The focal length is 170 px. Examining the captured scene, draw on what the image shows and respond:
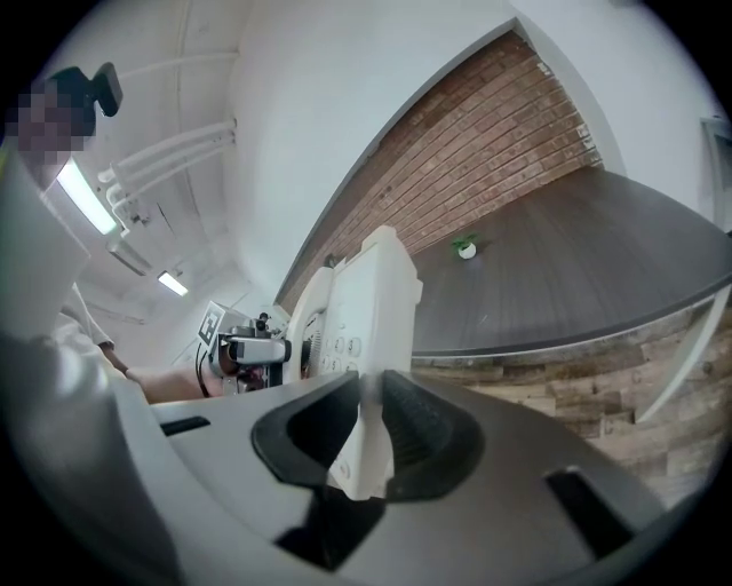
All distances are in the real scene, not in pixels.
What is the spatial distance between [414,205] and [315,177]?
700 millimetres

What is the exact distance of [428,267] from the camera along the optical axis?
0.80 metres

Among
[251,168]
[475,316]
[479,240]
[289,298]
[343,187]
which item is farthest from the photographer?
[289,298]

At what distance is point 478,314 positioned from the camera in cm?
36.1

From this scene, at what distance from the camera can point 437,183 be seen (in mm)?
816

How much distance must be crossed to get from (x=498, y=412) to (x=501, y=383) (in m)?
1.09

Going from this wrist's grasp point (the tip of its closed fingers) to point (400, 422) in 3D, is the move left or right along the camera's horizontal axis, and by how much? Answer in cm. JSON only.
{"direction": "right", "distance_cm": 2.5}

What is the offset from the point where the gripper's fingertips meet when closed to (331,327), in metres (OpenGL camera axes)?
(-0.033, 0.015, -0.063)

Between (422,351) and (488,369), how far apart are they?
0.83 m

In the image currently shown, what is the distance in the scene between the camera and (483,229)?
678mm

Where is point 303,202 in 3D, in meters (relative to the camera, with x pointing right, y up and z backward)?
(-0.532, 0.699, -1.242)

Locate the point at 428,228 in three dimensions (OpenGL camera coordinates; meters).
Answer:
(0.360, 0.384, -1.017)

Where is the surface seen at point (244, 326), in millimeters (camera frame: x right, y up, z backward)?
(-197, -58, -232)

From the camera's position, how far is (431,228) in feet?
3.30

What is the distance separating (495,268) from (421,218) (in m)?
0.68

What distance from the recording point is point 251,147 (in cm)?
110.3

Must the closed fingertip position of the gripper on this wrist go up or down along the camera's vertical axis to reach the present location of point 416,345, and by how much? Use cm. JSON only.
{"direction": "down", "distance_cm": 9.3}

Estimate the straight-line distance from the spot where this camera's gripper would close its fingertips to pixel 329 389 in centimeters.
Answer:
2.8

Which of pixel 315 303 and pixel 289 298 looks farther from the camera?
pixel 289 298

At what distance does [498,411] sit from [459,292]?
0.48 metres

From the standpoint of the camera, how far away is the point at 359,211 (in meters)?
1.21

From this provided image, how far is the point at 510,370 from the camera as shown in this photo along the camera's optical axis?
77.2 cm

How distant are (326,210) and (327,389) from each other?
4.491 feet

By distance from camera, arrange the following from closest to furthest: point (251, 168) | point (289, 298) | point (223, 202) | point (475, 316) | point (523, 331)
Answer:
point (523, 331)
point (475, 316)
point (251, 168)
point (223, 202)
point (289, 298)

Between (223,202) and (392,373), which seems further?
(223,202)

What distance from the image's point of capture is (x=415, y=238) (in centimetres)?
111.2

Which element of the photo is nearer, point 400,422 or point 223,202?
point 400,422
